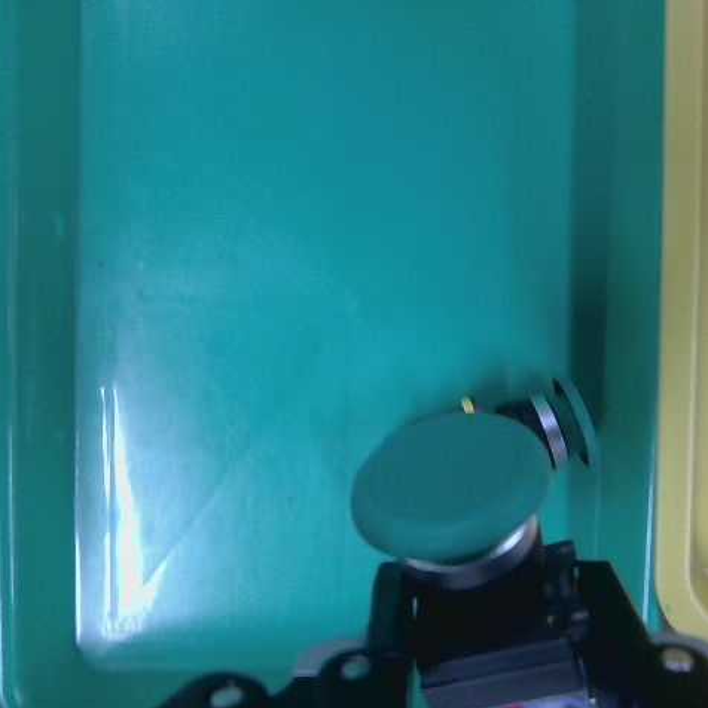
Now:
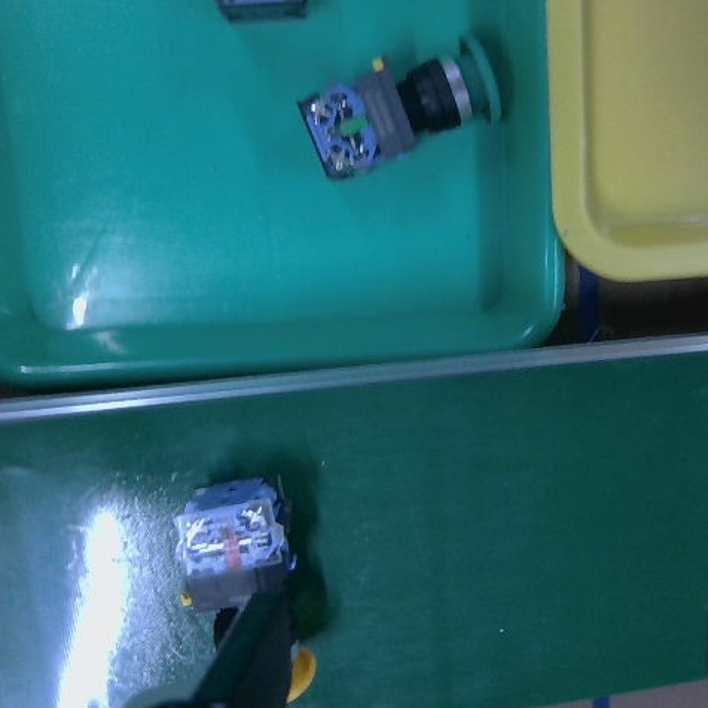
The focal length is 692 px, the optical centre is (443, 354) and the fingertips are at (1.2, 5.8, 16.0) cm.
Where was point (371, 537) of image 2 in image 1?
out of view
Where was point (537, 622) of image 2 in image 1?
out of view
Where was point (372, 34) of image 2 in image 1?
[461, 362]
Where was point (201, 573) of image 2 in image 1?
out of view
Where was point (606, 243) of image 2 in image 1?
out of view
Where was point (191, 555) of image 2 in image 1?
out of view
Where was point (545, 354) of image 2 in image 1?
out of view
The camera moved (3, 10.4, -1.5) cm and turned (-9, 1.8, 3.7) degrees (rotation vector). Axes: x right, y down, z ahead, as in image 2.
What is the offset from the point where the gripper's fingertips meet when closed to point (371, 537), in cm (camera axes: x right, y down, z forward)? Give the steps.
Match in image 1: out of view, so can't triangulate
Depth ≈ 26.8 cm
Right of the camera = (x - centre x) × depth / focal length = (371 - 443) × 26.8 / 692 = -2.8 cm
Down from the camera = (y - centre y) × depth / focal length = (537 - 354) × 26.8 / 692 = 7.1 cm
Offset = (right, down, depth) - fingertips = (-2.8, 7.1, 26.8) - (1.2, 5.8, 16.0) = (-4.0, 1.3, 10.8) cm
Between the fingers? no
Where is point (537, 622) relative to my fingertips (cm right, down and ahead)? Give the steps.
Match in image 1: out of view, so can't triangulate
Depth ≈ 28.5 cm
Right of the camera = (x - centre x) × depth / focal length = (537 - 443) × 28.5 / 692 = 3.9 cm
Down from the camera = (y - centre y) × depth / focal length = (622 - 354) × 28.5 / 692 = 11.0 cm
Offset = (right, down, depth) - fingertips = (3.9, 11.0, 28.5) - (1.2, 5.8, 16.0) = (2.7, 5.2, 12.5) cm
Between the fingers? no
